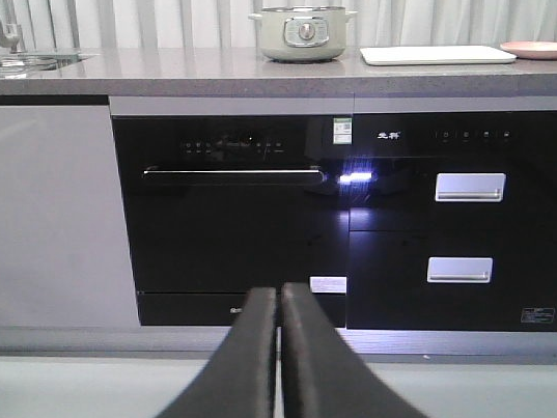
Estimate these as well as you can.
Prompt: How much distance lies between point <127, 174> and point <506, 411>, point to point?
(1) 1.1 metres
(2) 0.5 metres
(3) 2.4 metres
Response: 1

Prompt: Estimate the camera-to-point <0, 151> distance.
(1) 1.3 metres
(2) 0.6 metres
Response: 1

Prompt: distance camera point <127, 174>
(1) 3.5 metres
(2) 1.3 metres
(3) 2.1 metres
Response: 2

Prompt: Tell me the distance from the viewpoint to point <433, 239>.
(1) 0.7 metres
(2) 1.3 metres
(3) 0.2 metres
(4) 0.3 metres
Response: 2

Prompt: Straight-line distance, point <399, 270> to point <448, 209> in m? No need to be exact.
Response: 0.2 metres

